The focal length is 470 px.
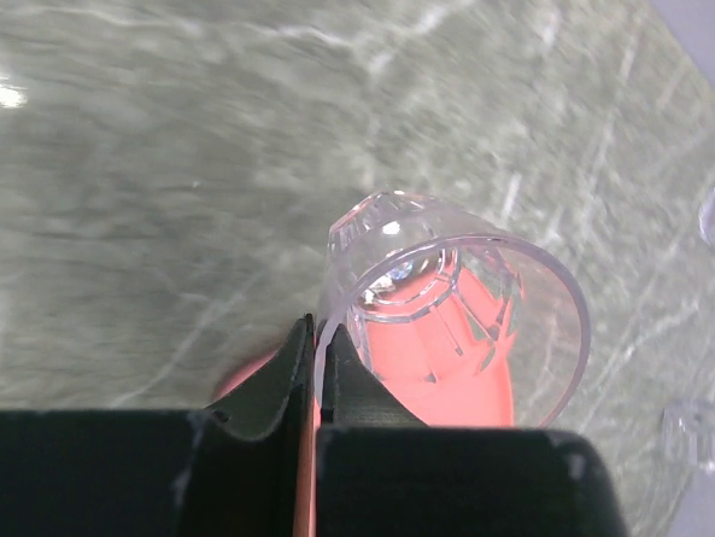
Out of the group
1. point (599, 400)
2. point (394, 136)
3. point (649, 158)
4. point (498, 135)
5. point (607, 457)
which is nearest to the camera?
point (394, 136)

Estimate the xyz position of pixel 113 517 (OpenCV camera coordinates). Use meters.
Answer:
(-0.015, 0.016, 0.029)

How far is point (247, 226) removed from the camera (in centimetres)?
24.2

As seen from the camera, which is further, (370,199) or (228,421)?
(370,199)

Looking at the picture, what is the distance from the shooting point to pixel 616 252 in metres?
0.445

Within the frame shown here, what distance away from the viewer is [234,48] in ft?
0.710

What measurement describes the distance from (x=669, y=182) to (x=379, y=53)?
0.361 meters

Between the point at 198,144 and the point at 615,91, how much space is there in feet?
1.099

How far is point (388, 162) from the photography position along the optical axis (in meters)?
0.279

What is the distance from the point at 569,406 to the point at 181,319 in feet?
1.303

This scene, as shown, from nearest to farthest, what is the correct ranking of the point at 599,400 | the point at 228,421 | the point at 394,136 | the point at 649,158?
1. the point at 228,421
2. the point at 394,136
3. the point at 649,158
4. the point at 599,400

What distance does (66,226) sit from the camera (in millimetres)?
197

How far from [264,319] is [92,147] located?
0.119 meters

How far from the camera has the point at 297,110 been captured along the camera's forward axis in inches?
9.48

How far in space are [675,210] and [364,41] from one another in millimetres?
403

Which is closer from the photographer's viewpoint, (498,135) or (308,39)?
(308,39)

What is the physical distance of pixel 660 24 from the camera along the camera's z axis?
392 millimetres

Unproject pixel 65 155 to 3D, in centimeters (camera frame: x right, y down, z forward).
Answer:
(-12.0, -4.7, 19.0)

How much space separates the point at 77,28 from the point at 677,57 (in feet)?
1.519

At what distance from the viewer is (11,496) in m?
0.030

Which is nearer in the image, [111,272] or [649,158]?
[111,272]

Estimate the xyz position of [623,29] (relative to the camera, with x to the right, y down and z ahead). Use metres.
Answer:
(0.205, -0.184, 0.369)

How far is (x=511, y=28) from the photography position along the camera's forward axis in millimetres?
306
